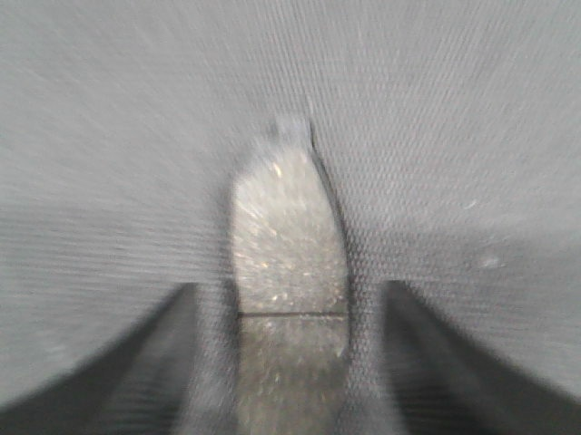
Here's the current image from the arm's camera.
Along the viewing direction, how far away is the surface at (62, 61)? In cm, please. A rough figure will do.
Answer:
15 cm from the camera.
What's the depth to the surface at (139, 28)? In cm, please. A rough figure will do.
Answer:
Close to 15 cm.
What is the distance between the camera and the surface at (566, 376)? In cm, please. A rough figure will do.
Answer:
Its depth is about 15 cm.
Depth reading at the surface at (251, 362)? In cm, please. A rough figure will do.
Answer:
Depth: 13 cm.
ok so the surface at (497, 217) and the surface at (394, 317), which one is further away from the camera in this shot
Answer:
The surface at (497, 217) is the farther one.
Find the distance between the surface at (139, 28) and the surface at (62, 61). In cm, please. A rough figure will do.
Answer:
Straight line: 3 cm.
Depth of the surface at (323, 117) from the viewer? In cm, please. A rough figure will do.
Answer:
The surface at (323, 117) sits about 15 cm away.
